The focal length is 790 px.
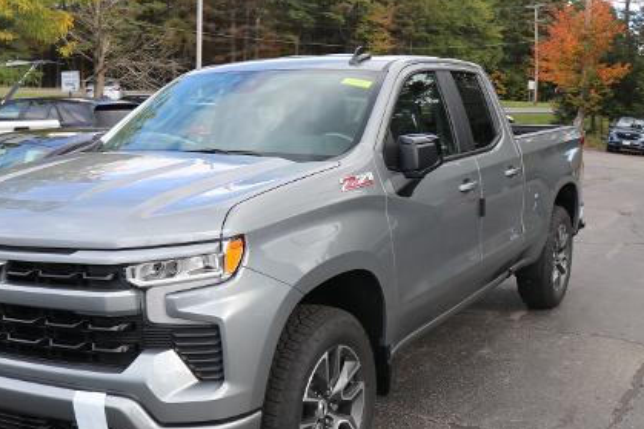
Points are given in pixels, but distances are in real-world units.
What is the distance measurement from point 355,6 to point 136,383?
6996cm

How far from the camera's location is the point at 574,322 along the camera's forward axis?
6279 millimetres

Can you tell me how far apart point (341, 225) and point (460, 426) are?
1.55m

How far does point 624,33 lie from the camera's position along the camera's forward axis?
1776 inches

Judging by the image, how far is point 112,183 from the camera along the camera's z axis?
3.18 metres

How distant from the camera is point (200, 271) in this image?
2.75 meters

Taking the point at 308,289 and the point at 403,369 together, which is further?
the point at 403,369

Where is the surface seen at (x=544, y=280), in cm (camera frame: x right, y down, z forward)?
(179, 53, 622)

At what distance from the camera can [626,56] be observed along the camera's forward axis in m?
44.3

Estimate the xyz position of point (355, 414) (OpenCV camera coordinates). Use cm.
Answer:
(15, 89, 345)

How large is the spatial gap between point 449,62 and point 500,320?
7.57ft

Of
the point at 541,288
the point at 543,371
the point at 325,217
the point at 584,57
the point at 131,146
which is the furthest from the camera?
the point at 584,57

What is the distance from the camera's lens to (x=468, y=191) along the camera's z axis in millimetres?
4465

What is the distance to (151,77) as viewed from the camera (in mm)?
41623

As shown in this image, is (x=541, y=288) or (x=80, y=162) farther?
(x=541, y=288)

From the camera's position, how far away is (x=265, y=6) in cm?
6960

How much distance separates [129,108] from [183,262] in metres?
11.6

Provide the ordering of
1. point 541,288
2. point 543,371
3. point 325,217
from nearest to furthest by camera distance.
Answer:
1. point 325,217
2. point 543,371
3. point 541,288

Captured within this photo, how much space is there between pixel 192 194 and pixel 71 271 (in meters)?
0.53

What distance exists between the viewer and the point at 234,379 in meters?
2.72

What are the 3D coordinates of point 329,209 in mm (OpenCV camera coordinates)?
(33, -18, 3267)

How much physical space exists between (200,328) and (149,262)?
28cm
